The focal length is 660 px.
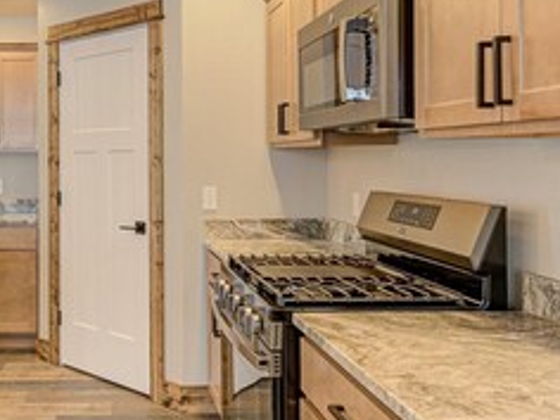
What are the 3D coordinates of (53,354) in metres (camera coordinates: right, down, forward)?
(-1.49, 0.95, 4.17)

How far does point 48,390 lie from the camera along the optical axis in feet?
12.2

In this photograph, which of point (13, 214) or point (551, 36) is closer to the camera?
point (551, 36)

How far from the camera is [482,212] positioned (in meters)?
2.12

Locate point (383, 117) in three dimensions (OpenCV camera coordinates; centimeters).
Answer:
(27, -27, 200)

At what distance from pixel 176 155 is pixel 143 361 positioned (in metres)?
1.18

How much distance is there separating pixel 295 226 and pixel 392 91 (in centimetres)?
174

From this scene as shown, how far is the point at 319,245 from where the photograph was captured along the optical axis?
10.7 feet

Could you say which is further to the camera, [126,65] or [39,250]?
[39,250]

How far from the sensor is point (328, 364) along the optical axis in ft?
5.54

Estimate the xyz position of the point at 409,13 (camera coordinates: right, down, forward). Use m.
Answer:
(0.34, -0.56, 1.96)

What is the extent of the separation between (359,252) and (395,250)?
1.74 ft

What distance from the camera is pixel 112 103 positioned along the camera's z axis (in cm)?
375

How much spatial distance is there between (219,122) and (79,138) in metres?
0.99

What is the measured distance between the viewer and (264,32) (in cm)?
353

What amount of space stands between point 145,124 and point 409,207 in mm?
1656

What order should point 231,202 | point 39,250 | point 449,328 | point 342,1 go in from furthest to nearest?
point 39,250, point 231,202, point 342,1, point 449,328

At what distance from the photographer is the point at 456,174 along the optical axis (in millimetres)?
2429

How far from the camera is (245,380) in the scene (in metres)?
2.27

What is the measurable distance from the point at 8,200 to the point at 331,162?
2684 millimetres

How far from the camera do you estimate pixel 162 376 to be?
11.8 ft

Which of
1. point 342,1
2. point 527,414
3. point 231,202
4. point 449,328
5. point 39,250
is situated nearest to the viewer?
point 527,414

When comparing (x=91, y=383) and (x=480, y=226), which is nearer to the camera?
(x=480, y=226)
